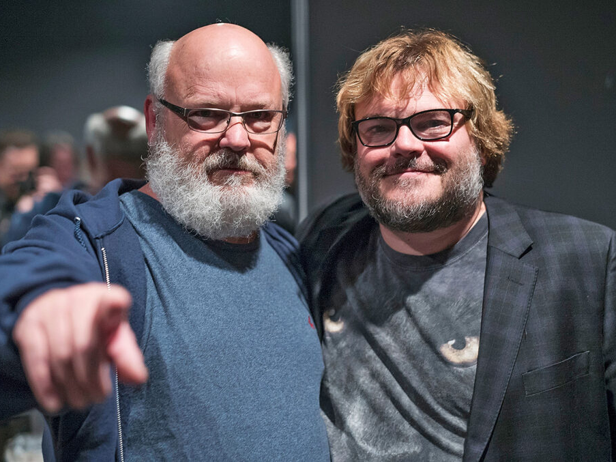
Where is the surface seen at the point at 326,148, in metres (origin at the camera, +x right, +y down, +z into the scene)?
(0.09, -0.40, 2.43)

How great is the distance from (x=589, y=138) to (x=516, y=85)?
0.33m

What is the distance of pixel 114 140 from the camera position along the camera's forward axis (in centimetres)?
256

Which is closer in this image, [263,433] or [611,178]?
[263,433]

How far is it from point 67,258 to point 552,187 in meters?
1.74

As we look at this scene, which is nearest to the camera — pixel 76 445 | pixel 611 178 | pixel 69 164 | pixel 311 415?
pixel 76 445

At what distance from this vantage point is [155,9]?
2.45 metres

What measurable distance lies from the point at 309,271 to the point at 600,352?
830mm

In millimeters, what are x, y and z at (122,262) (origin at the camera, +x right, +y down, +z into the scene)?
(-407, 69, 1116)

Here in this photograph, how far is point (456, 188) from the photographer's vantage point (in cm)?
137

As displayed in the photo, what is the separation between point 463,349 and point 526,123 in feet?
3.45

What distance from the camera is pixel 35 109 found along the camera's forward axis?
2.44m

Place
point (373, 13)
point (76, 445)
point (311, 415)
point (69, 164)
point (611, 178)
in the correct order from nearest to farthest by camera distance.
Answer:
1. point (76, 445)
2. point (311, 415)
3. point (611, 178)
4. point (373, 13)
5. point (69, 164)

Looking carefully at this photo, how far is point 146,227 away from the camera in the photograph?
1276 millimetres

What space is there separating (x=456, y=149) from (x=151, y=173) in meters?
0.84

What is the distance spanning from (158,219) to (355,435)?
0.76 m

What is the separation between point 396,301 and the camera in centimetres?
140

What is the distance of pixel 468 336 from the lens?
130 centimetres

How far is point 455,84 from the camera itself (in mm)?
1392

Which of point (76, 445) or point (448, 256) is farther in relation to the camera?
point (448, 256)

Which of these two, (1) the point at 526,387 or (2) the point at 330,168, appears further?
(2) the point at 330,168

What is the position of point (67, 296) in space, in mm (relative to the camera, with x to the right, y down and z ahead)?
(-291, 79, 616)

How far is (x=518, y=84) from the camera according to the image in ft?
6.24
